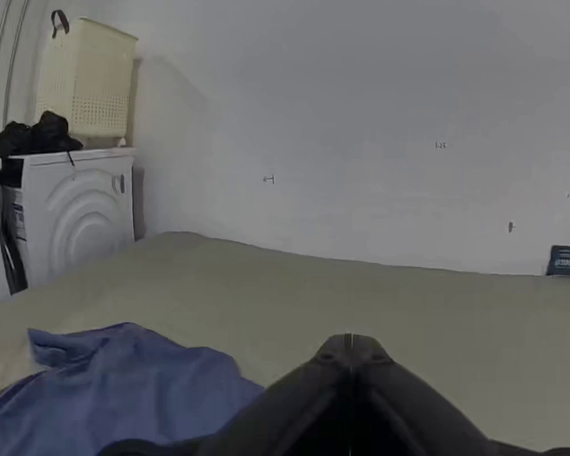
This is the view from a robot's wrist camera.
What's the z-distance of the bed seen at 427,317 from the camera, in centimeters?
Around 77.6 cm.
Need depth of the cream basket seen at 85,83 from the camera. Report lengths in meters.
Its depth is about 1.071 m.
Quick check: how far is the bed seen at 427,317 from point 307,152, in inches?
Around 27.4 in, point to point.
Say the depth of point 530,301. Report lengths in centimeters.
Roughly 78.8 cm from the viewpoint.
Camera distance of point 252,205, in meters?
Maybe 1.238 m.
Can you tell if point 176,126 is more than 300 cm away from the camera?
no
